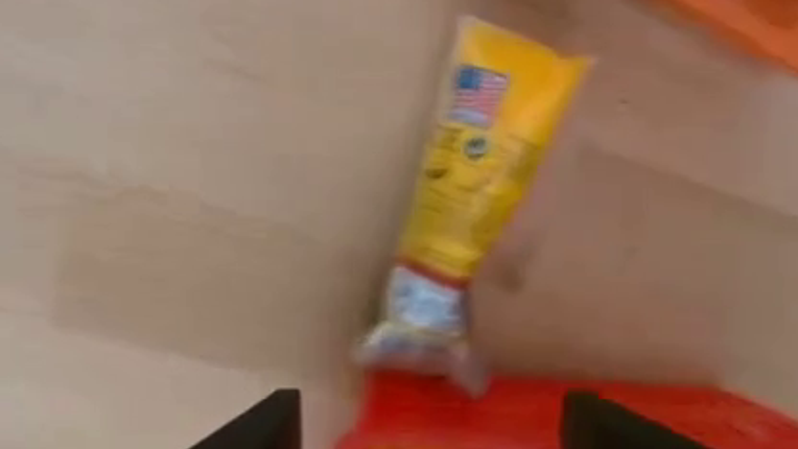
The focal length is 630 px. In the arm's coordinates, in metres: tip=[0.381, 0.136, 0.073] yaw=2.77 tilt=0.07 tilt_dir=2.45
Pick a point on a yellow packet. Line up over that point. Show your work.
Yellow packet: at (465, 185)
Spot straight below the gripper: (407, 300)
Error right in the image ~ 0.013 m
Error up in the image ~ 0.029 m
Image right, in the arm's axes = (cos(yaw), sin(yaw)) = (cos(2.77), sin(2.77)) = (-0.932, 0.363)
Image up, in the arm's axes = (-sin(yaw), cos(yaw)) = (-0.363, -0.932)
Move = error right * image right + error up * image up = 0.013 * (-0.932, 0.363) + 0.029 * (-0.363, -0.932) = (-0.023, -0.022) m
New position = tip + move = (0.381, 0.136) + (-0.023, -0.022) = (0.358, 0.114) m
Distance to move = sqrt((-0.023)**2 + (-0.022)**2) = 0.032 m
Already lined up (within 0.02 m)? 0.032 >= 0.02, so no
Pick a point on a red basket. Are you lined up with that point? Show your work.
Red basket: at (768, 436)
Spot straight below the gripper: (407, 300)
Error right in the image ~ 0.093 m
Error up in the image ~ -0.033 m
Image right, in the arm's axes = (cos(yaw), sin(yaw)) = (cos(2.77), sin(2.77)) = (-0.932, 0.363)
Image up, in the arm's axes = (-sin(yaw), cos(yaw)) = (-0.363, -0.932)
Move = error right * image right + error up * image up = 0.093 * (-0.932, 0.363) + (-0.033) * (-0.363, -0.932) = (-0.075, 0.065) m
New position = tip + move = (0.381, 0.136) + (-0.075, 0.065) = (0.306, 0.201) m
Distance to move = sqrt((-0.075)**2 + 0.065**2) = 0.099 m
Lined up (within 0.02 m)? 0.099 >= 0.02, so no
